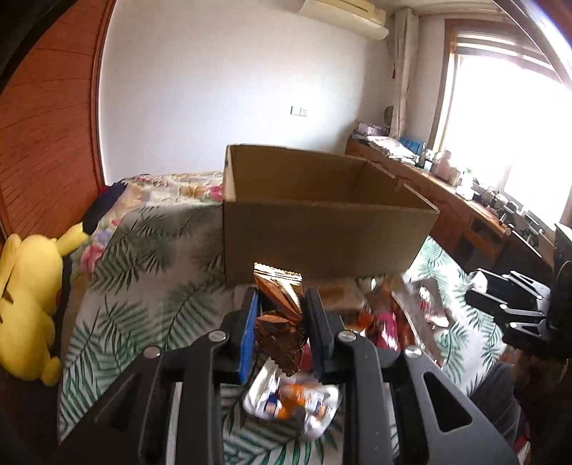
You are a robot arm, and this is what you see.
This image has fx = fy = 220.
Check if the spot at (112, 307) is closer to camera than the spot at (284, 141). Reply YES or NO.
YES
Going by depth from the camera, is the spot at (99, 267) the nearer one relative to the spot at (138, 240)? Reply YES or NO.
YES
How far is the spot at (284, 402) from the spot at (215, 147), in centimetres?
203.6 cm
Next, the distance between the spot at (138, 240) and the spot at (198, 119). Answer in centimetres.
175.7 cm
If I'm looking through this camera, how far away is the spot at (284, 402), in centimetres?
14.7 cm
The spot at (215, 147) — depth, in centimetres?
182.6 cm
